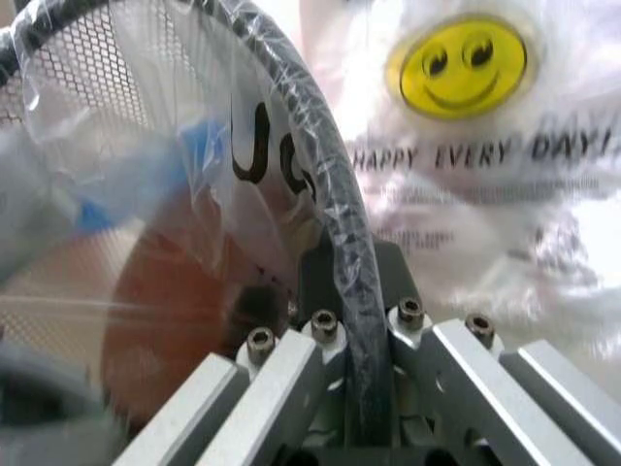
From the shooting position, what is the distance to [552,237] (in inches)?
9.73

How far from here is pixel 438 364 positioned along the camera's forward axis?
0.260ft

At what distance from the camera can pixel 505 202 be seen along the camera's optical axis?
263 millimetres

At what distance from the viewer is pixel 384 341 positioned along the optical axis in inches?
3.61

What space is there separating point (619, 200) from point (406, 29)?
190mm

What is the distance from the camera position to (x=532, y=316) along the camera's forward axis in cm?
26.0

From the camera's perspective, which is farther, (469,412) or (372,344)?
(372,344)

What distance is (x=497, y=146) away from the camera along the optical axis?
10.21 inches

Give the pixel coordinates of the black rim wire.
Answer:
(335, 223)

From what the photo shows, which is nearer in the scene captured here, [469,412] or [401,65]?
[469,412]

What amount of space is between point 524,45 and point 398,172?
0.122 metres

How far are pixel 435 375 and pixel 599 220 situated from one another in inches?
9.36

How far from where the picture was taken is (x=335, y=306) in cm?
9.9

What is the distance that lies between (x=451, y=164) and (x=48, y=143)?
28.7cm

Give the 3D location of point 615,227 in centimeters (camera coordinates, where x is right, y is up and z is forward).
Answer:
(22.2, 0.5, 22.5)

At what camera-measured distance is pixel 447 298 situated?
0.300 m

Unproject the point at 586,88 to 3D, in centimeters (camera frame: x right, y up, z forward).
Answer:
(20.1, 7.9, 22.3)

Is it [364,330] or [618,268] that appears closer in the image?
[364,330]
